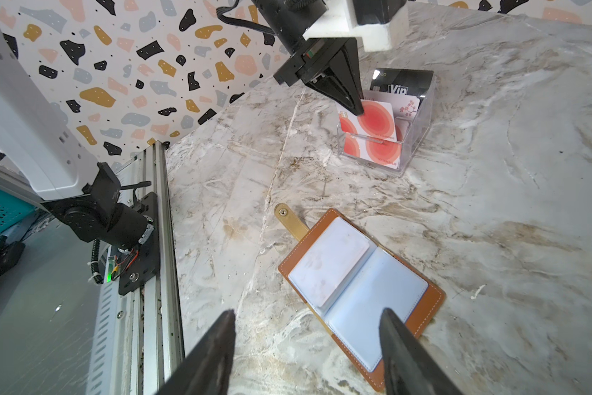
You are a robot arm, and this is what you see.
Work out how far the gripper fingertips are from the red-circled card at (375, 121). 26.4 cm
